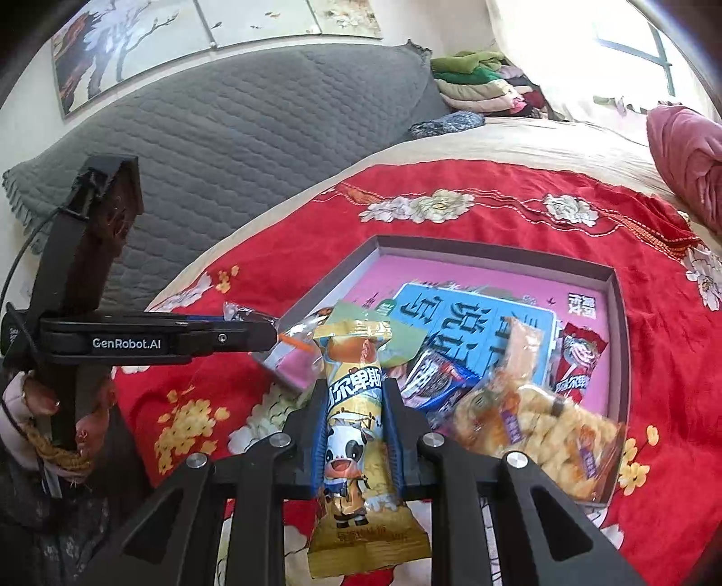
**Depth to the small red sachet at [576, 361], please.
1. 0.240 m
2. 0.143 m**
2. 0.143 m

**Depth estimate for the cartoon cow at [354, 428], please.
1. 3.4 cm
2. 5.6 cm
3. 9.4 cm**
3. 9.4 cm

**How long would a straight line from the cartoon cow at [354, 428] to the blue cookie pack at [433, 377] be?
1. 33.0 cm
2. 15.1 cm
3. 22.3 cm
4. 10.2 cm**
4. 10.2 cm

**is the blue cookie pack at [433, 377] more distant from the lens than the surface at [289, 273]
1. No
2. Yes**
1. No

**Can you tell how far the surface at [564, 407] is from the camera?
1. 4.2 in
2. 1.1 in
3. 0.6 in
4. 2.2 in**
1. 4.2 in

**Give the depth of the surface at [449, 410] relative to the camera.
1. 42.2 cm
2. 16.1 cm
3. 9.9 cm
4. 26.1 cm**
2. 16.1 cm

